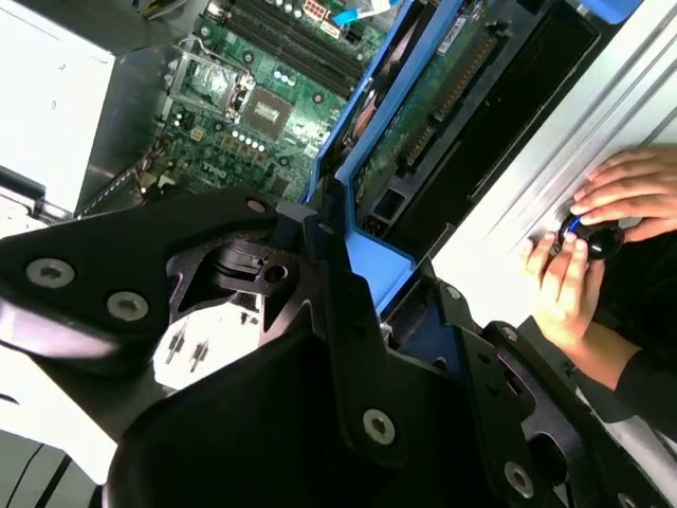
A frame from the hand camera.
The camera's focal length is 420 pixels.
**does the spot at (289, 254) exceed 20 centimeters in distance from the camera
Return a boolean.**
False

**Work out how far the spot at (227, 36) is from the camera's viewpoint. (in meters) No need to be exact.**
0.38

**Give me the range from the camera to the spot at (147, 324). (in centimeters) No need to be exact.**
7

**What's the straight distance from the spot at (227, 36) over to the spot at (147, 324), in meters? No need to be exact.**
0.38

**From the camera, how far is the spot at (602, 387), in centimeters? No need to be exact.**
81

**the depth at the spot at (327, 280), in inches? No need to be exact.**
4

